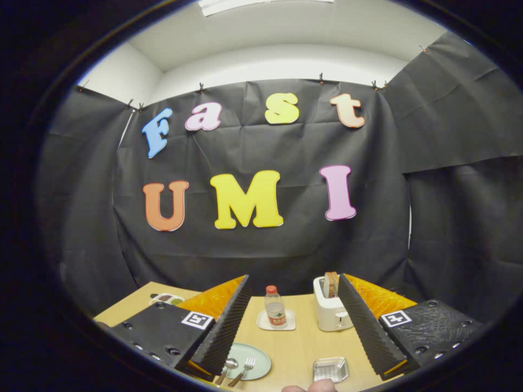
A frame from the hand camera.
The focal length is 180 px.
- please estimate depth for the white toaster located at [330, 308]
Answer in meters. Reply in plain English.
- The z-distance from the camera to the white toaster located at [330, 308] is 0.35 m.
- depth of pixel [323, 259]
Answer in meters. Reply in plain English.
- The estimated depth of pixel [323, 259] from the camera is 0.78 m.
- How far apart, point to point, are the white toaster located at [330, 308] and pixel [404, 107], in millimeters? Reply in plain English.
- The distance from the white toaster located at [330, 308] to pixel [404, 107] is 1179 mm.
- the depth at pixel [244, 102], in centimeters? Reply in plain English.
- The estimated depth of pixel [244, 102] from the camera is 92 cm.
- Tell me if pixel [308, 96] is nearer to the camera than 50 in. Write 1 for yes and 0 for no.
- 1
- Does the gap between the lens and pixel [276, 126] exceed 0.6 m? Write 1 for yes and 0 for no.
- 1
